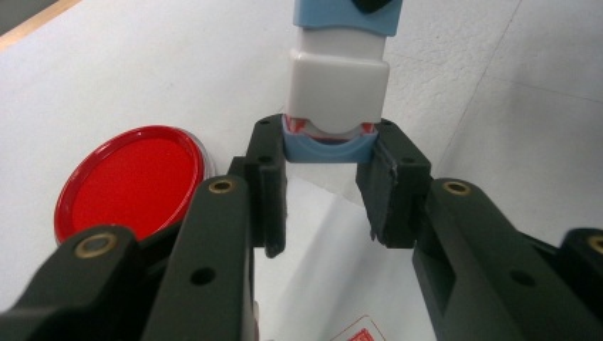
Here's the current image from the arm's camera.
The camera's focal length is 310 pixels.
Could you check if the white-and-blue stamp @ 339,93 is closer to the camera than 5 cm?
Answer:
nope
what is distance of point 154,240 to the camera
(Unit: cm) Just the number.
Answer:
7.2
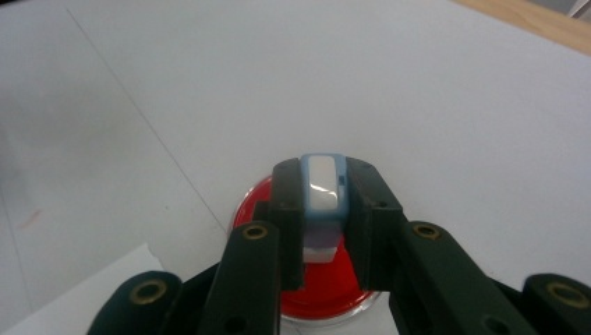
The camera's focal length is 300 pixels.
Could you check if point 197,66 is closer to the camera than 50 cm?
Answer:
yep
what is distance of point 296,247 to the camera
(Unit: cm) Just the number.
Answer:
7.6
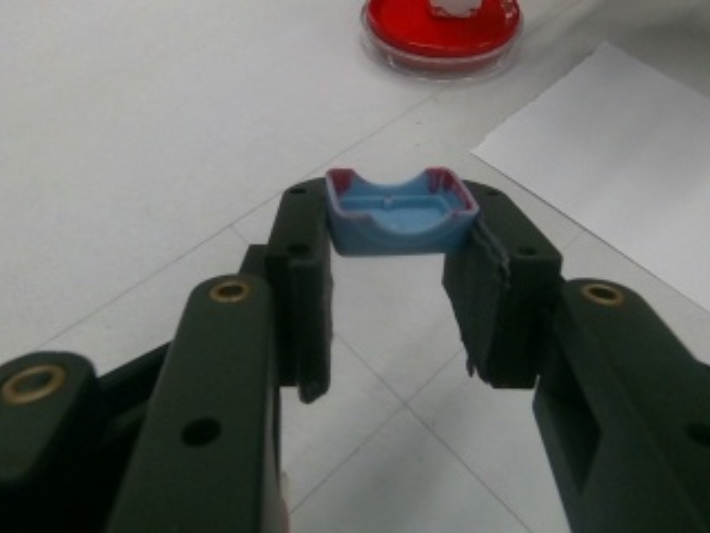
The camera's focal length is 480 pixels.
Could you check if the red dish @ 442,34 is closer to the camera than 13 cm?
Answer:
nope
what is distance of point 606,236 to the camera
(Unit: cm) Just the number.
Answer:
17.6
